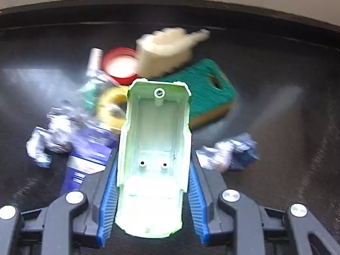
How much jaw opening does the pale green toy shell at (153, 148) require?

3.4 cm

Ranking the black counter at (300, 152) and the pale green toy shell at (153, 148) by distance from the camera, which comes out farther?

the black counter

